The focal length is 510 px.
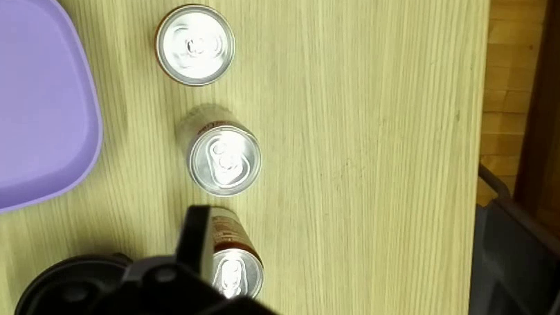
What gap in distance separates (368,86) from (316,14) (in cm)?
8.7

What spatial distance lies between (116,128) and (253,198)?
14.4cm

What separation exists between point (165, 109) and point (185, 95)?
22 mm

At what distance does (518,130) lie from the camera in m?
1.41

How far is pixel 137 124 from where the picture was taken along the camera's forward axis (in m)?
0.45

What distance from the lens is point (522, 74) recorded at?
1380 millimetres

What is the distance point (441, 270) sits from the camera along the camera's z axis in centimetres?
56.7

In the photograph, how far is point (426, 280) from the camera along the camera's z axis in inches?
22.24

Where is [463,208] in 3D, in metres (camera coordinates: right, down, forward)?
(0.197, 0.055, 0.556)

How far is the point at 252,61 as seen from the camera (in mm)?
462

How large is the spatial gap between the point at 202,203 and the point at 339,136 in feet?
0.49

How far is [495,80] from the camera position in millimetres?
1365

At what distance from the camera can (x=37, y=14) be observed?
0.40m

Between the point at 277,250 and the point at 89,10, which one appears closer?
the point at 89,10

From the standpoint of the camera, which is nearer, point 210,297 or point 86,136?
point 210,297

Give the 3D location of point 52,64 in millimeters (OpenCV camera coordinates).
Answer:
(-191, -78, 415)

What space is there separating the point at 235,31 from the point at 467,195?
0.30m

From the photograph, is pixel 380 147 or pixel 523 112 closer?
pixel 380 147

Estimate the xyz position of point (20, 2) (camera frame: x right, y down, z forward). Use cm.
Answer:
(-20.9, -12.5, 39.9)

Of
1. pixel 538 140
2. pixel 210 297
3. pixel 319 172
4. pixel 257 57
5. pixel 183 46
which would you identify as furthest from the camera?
pixel 538 140

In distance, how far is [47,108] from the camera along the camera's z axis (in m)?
0.42

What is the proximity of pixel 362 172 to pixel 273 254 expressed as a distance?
122mm

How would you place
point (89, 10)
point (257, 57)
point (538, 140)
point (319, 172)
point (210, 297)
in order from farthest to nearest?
point (538, 140) → point (319, 172) → point (257, 57) → point (89, 10) → point (210, 297)
